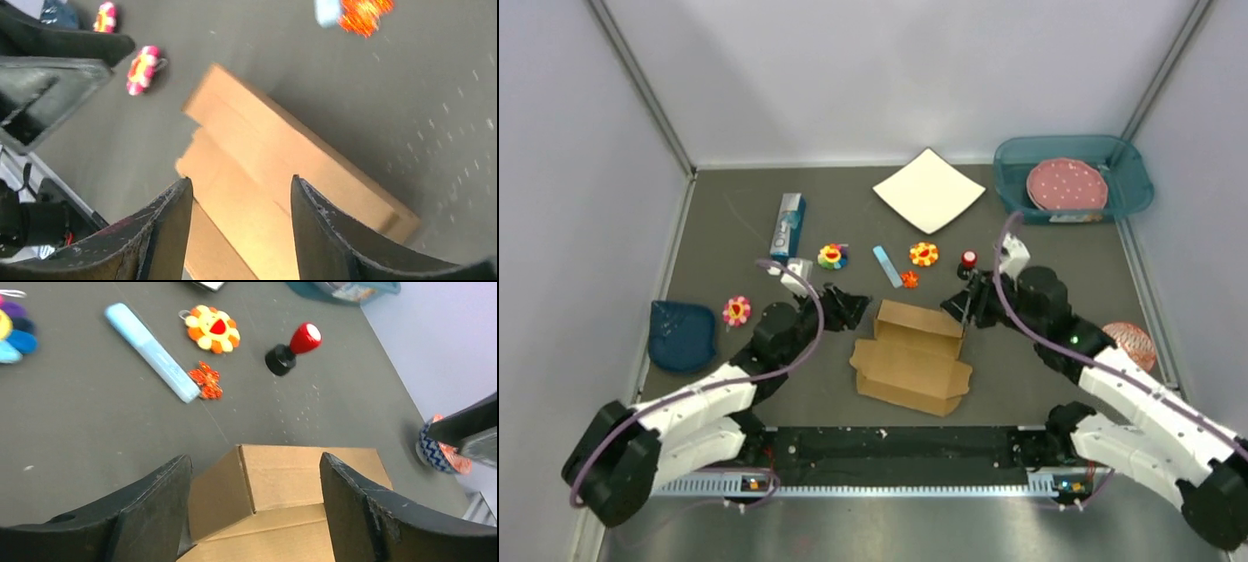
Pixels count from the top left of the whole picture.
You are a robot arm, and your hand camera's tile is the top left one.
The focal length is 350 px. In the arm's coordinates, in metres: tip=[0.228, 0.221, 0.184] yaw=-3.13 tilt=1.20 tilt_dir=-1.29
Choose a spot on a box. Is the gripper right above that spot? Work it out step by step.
Box: at (277, 152)
Where the gripper would land: (362, 204)
Error right in the picture ≈ -0.027 m
Error up in the picture ≈ 0.031 m
Picture right, in the arm's axes = (cos(yaw), sin(yaw)) = (cos(-3.13), sin(-3.13)) = (-1.000, -0.012)
Picture up, in the arm's axes = (-sin(yaw), cos(yaw)) = (0.012, -1.000)
Move = error right × picture right + error up × picture up = -0.027 × (-1.000, -0.012) + 0.031 × (0.012, -1.000) = (0.027, -0.031) m
Target = tip + move = (0.228, 0.221) + (0.027, -0.031) = (0.255, 0.190) m
Distance to move = √(0.027² + (-0.031)²) = 0.041 m
Lined up (within 0.02 m)? 0.041 ≥ 0.02, so no
